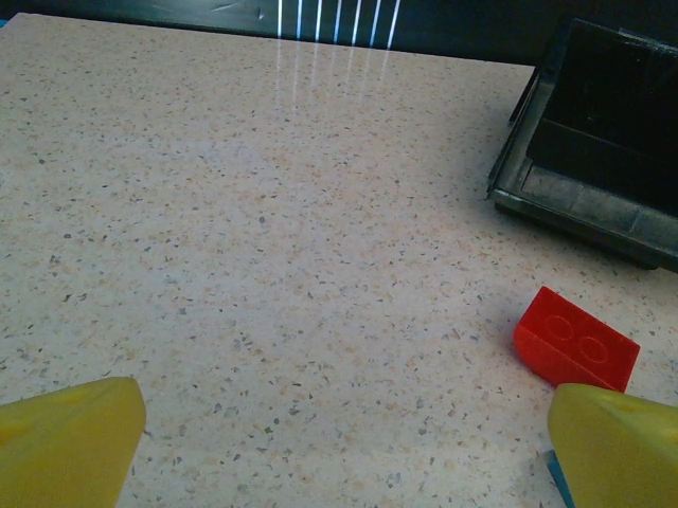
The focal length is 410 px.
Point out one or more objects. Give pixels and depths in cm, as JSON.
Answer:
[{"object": "lone red brick", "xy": [575, 340], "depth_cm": 18.2}, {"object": "black bin", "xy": [604, 159], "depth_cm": 31.7}]

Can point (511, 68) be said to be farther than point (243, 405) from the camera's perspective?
Yes

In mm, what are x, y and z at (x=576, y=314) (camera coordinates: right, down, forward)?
(111, 29, 190)

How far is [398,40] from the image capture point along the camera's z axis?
417mm

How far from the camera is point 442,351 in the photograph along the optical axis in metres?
0.20

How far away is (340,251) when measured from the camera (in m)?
0.23

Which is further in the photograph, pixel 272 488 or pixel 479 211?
pixel 479 211

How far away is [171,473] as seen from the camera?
14.7 cm

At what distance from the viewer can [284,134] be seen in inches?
11.53

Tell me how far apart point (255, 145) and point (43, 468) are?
9.47 inches

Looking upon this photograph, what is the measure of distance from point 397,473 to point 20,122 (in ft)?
1.00

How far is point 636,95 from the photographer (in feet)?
1.03

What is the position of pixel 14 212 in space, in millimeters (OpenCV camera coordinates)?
(-172, -22, 216)

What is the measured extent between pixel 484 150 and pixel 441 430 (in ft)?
0.72

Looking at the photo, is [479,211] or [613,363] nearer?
[613,363]

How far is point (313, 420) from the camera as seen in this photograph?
166mm

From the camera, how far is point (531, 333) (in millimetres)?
181

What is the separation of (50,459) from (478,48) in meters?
0.48
